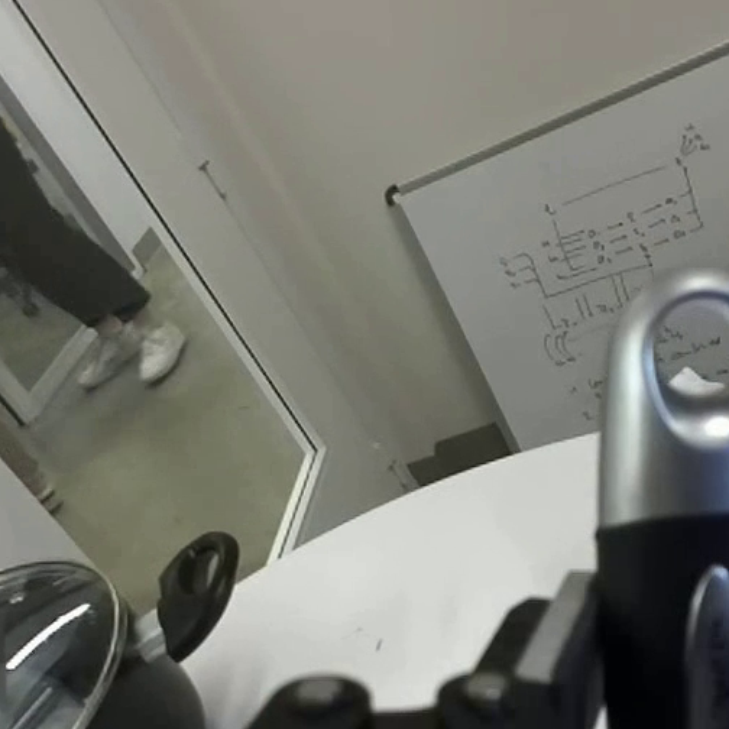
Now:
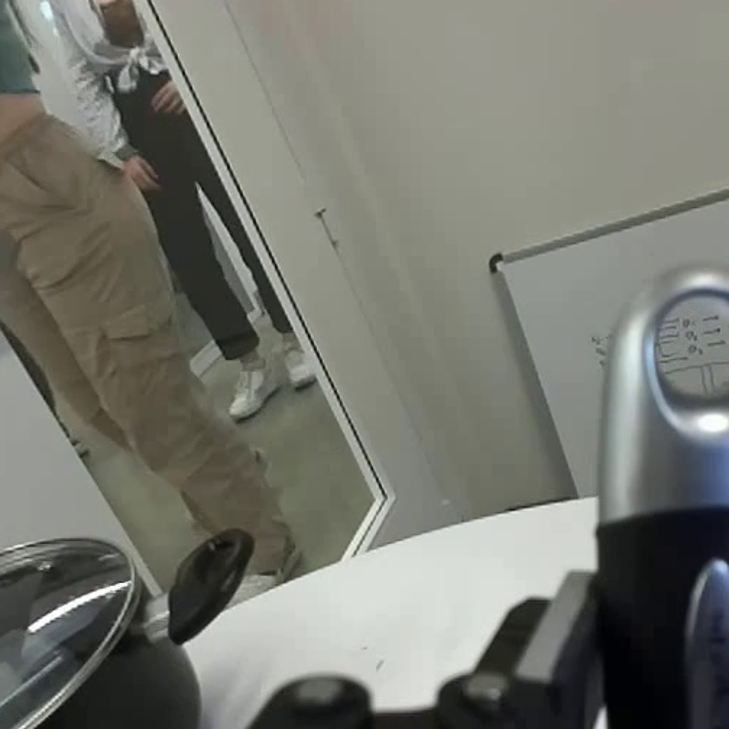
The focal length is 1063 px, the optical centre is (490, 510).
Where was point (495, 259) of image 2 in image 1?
[391, 191]
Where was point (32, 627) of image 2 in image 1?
[12, 661]
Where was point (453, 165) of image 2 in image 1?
[332, 99]
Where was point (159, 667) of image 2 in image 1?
[159, 685]
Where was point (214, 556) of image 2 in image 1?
[196, 562]
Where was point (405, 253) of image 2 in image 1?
[296, 197]
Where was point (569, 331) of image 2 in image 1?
[474, 257]
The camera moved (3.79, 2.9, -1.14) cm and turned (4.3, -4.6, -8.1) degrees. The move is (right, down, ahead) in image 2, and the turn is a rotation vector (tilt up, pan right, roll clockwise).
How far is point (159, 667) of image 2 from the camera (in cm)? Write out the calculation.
Same point in image 1: (159, 685)
Lens distortion: small
With the camera's turn undone = (159, 685) rotated by (-4.3, 4.6, 8.1) degrees = (220, 721)
Shift in x = 220 − 159 = 61 px
Pixels from centre = 220 − 490 = -270 px
Depth = (focal length × move right − pixels from centre × move ahead) ÷ shift = (1063 × 3.79 − (-270) × (-1.14)) ÷ 61 = (4028.77 − 307.8) ÷ 61 = 3720.97 ÷ 61 = 61.0 cm
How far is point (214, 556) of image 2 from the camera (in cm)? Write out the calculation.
Same point in image 1: (196, 562)
Lens distortion: small
With the camera's turn undone = (196, 562) rotated by (-4.3, 4.6, 8.1) degrees = (275, 605)
Shift in x = 275 − 214 = 61 px
Pixels from centre = 275 − 490 = -215 px
Depth = (focal length × move right − pixels from centre × move ahead) ÷ shift = (1063 × 3.79 − (-215) × (-1.14)) ÷ 61 = (4028.77 − 245.1) ÷ 61 = 3783.67 ÷ 61 = 62.0 cm
